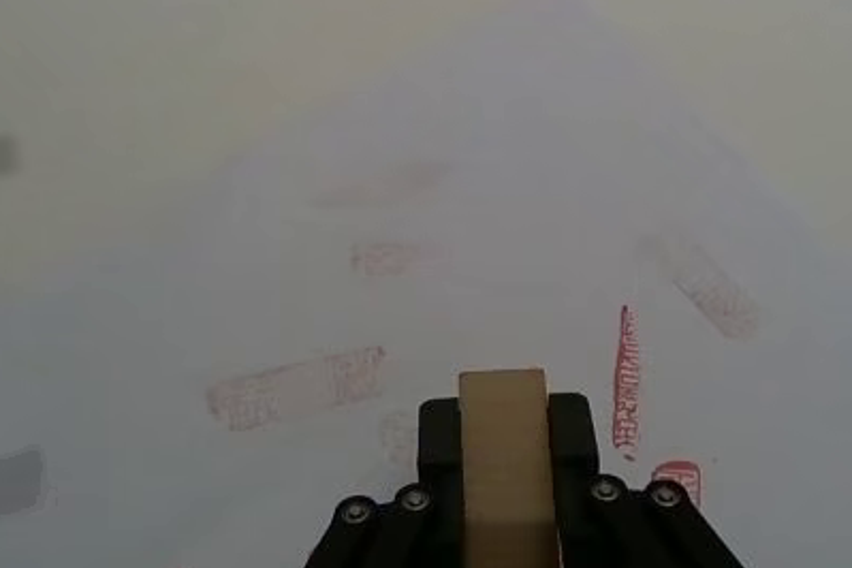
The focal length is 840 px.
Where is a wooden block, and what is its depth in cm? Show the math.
Location: (507, 443)
Opposite edges: (464, 485), (549, 480)
Apparent size = sqrt((549 - 464)^2 + (485 - 480)^2) = 85 px
Actual size ≈ 1.6 cm
Depth = focal length * actual size / apparent size = 840 * 1.6 / 85 = 15.8 cm
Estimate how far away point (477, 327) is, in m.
0.21
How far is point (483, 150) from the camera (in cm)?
22.9
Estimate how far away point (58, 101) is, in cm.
22.8
